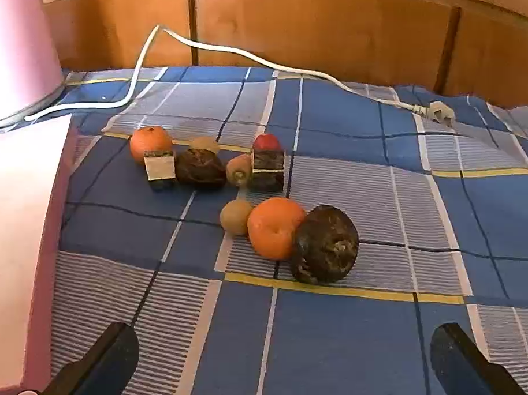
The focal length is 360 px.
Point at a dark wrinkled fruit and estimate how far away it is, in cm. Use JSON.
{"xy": [324, 249], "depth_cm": 20.6}
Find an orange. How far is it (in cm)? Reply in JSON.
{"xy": [273, 221], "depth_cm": 22.3}
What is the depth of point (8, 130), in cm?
36.0
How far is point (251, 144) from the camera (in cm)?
34.7
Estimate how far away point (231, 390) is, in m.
0.167
